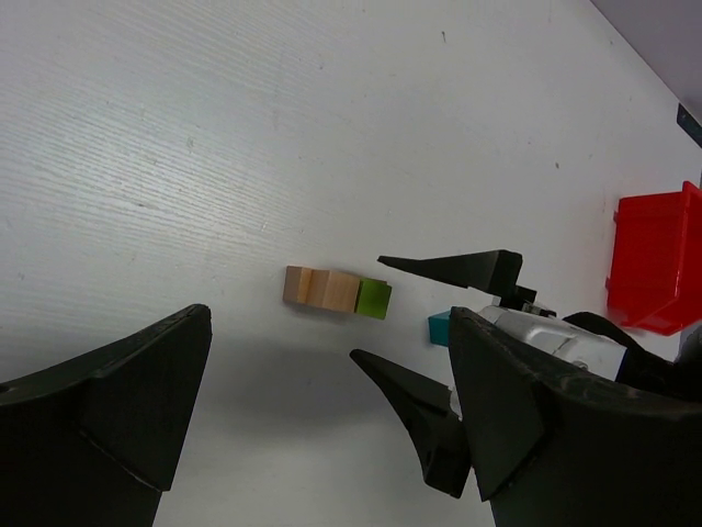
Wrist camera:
Q: gripper needs to avoid the teal block at pixel x=437, y=321 — move left or right?
A: left
Q: Does the distance from the fingertips to the lime-green cube at pixel x=374, y=291, in a straight line, come to more than 30 centimeters?
A: no
Q: Does the gripper undershoot the tan cube at pixel x=332, y=288 with its fingertips when it advances 19 centimeters in its pointing direction?
A: no
Q: Does pushing the gripper 20 centimeters ahead make its fingertips overshoot the teal block at pixel x=437, y=321?
A: yes
